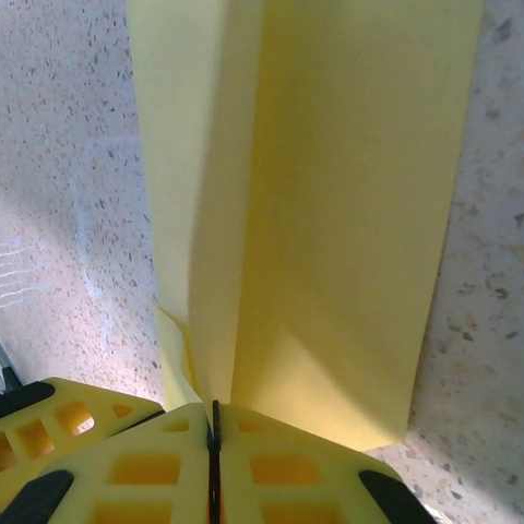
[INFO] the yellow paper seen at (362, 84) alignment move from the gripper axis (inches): 1.1 to the right, 2.7 up
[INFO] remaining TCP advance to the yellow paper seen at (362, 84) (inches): 0.7
